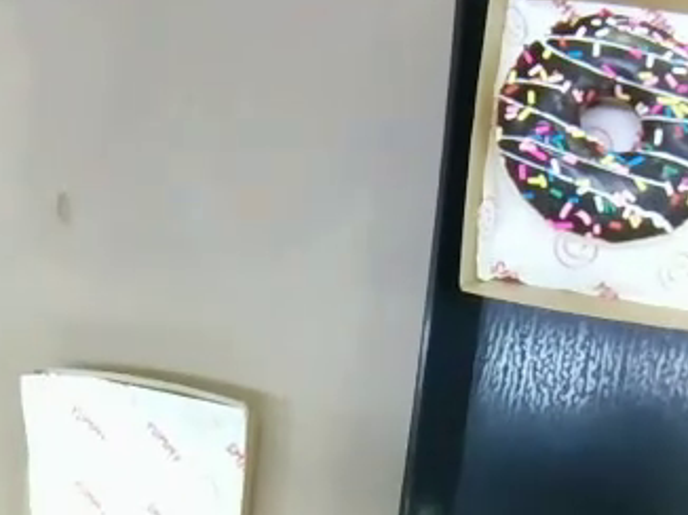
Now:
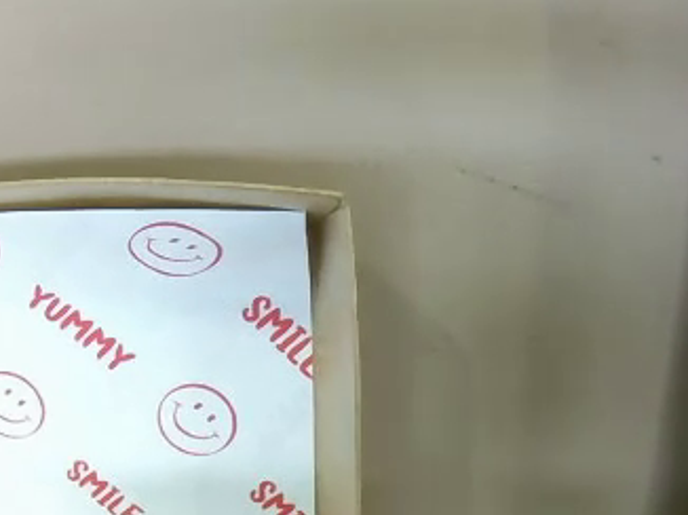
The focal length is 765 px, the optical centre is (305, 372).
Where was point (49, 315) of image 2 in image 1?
[153, 433]
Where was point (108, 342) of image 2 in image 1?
[173, 450]
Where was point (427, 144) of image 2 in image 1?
[302, 392]
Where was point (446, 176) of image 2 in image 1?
[308, 406]
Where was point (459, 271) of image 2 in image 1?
[310, 446]
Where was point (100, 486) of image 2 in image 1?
out of view
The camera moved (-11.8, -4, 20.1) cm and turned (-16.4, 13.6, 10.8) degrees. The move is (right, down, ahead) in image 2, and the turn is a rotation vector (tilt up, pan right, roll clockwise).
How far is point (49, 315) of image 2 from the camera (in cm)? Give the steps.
Match in image 1: (153, 433)
Lens distortion: too large to triangulate
Estimated depth ≈ 15.4 cm
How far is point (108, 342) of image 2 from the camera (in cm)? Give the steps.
Match in image 1: (173, 450)
Lens distortion: small
Corrected for the turn = (173, 450) rotated by (16.4, -13.6, -10.8) degrees = (-30, 271)
Disparity in x = -30 - 108 = -138 px
Pixels from centre = -30 - 305 = -335 px
Depth = (focal length · move right - pixels from centre · move ahead) / disparity = (765 · (-11.8) - (-335) · 20.1) / (-138) = (-9027 - (-6733.5)) / (-138) = -2293.5 / (-138) = 16.6 cm
